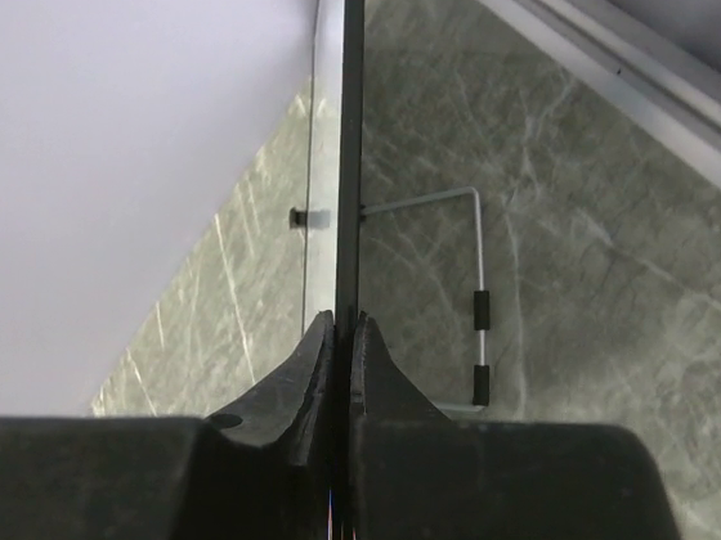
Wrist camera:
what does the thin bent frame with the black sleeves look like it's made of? Metal wire, probably steel
Work out whether the surface at (x=43, y=103) or the surface at (x=250, y=189) is the more distant one. The surface at (x=250, y=189).
If I'm looking through this camera, how far away is the spot near (x=350, y=127) in meters? Round it. 0.13 meters.
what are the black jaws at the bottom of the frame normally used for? They grip and hold objects.
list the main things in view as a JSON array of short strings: ["black gripper fingers", "thin dark-edged panel held in the gripper", "bent wire stand with black sleeves", "green-grey marbled surface", "plain white surface on the left", "pale ridged edge at top right"]
